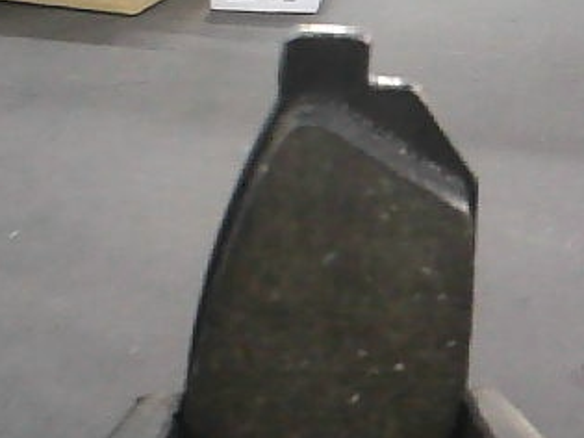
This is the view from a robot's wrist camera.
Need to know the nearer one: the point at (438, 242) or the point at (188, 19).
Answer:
the point at (438, 242)
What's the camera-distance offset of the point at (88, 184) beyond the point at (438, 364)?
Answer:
around 637 mm
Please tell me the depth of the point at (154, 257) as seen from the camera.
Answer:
around 661 mm
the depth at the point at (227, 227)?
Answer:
around 124 mm
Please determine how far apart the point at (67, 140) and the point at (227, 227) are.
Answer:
around 746 mm
